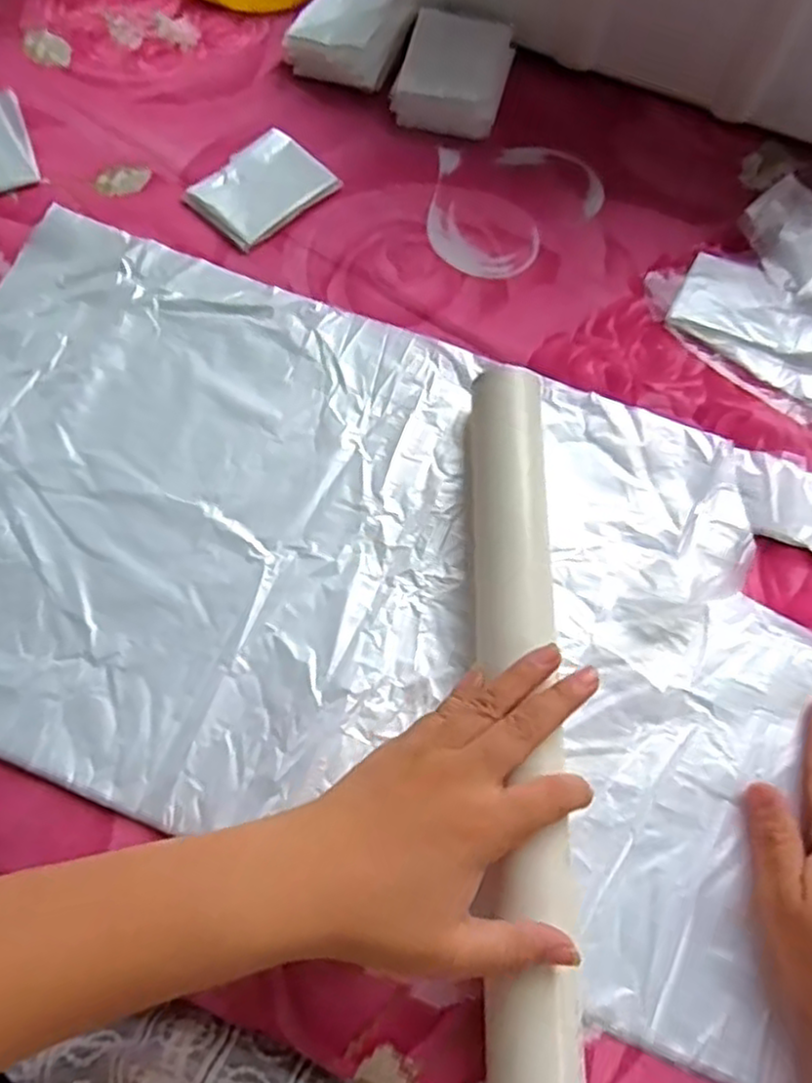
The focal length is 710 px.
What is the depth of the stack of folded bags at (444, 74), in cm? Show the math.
Endpoints: (469, 16), (435, 133)
Physical size ≈ 8.6 cm
Apparent size = √((469 - 435)² + (133 - 16)²) = 122 px
Distance from the camera = focal length × physical size / apparent size = 710 × 8.6 / 122 = 50.0 cm
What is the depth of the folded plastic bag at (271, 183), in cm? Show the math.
Endpoints: (210, 224), (311, 154)
Physical size ≈ 8.1 cm
Apparent size = √((311 - 210)² + (224 - 154)²) = 123 px
Distance from the camera = focal length × physical size / apparent size = 710 × 8.1 / 123 = 46.8 cm
